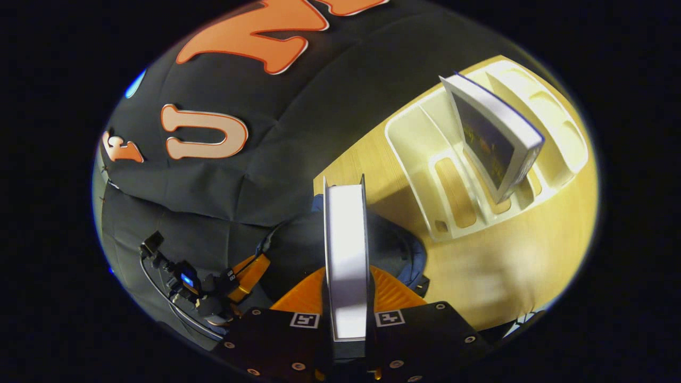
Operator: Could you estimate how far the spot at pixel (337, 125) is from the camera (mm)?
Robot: About 500 mm.
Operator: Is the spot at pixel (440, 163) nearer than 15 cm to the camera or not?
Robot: No.
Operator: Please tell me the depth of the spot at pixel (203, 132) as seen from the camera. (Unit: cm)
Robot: About 33.6 cm.
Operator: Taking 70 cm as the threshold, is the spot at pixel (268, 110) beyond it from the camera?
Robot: No.
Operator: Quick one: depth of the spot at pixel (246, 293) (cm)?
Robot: About 22.9 cm.
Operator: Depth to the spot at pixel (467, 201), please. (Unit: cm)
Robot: About 29.8 cm.
